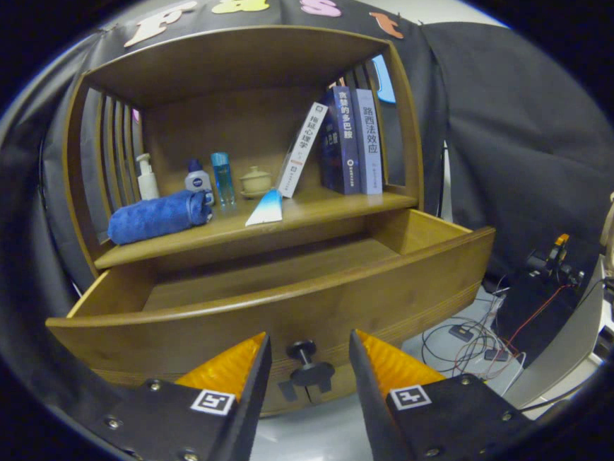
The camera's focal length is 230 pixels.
Where along the depth axis is the white pump bottle at (147, 177), counting from the camera?
[1] 253 millimeters
[2] 423 millimeters
=> 2
Please determine whether the pale lidded cup at (256, 181) is closer to the camera than the drawer at (277, 310).
[1] No
[2] Yes
=> 1
in the picture how much farther away the spot at (390, 97) is than the rolled blue towel at (160, 217)
[1] 424 millimeters
[2] 171 millimeters
[3] 668 millimeters
[4] 270 millimeters
=> 1
Camera-to-small blue-capped bottle at (198, 179) range?
[1] 491 millimeters
[2] 269 millimeters
[3] 80 millimeters
[4] 147 millimeters
=> 1
What is the distance between the camera and the spot at (280, 136)?
[1] 587 millimeters
[2] 5383 millimeters
[3] 2572 millimeters
[4] 1229 millimeters
=> 1
